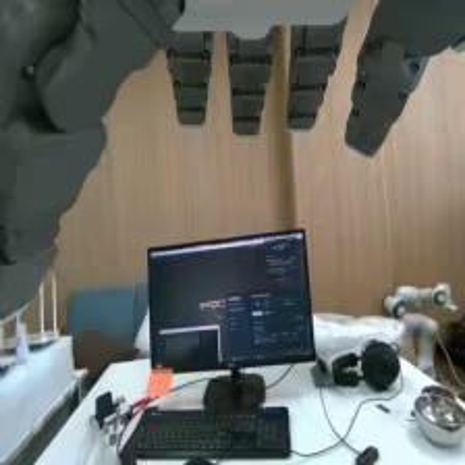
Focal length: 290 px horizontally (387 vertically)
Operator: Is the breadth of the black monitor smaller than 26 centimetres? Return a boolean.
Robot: false
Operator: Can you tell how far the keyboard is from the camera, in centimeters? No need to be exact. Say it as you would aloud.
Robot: seventy-six centimetres
